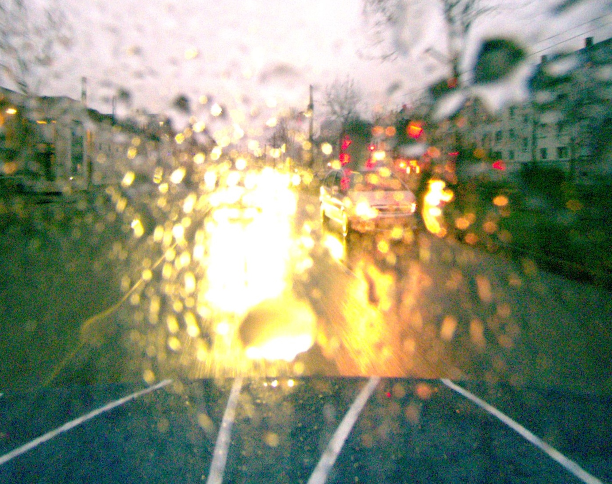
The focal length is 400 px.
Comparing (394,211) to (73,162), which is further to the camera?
(73,162)

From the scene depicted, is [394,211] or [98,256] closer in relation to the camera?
[98,256]

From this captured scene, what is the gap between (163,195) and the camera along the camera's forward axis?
77.4 feet

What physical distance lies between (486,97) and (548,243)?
6595 cm

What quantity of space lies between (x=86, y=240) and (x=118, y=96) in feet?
120

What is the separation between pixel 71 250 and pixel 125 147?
1372 inches

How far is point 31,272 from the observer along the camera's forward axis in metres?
6.11

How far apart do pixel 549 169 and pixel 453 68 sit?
5095 cm

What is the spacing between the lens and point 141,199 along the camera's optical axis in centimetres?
2041

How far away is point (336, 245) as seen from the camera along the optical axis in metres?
9.67

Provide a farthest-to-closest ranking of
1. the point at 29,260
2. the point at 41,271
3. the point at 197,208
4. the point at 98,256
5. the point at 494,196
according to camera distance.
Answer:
the point at 494,196
the point at 197,208
the point at 98,256
the point at 29,260
the point at 41,271

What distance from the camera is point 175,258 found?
7.86 metres

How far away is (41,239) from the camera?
8.57 m

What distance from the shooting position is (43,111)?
64.4ft

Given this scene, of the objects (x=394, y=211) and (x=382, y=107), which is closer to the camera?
(x=394, y=211)

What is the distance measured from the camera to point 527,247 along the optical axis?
816cm

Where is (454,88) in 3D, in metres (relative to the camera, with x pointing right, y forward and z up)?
(3.81, 10.87, 4.08)

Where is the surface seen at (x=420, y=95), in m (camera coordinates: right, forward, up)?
(9.73, 35.85, 12.93)

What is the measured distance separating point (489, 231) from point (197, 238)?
668 centimetres

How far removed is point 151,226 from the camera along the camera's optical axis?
11.5m

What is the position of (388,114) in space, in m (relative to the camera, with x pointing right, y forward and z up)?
(9.53, 48.92, 15.38)

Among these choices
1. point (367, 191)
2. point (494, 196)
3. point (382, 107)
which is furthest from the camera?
point (382, 107)

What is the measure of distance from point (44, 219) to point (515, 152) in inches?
2501
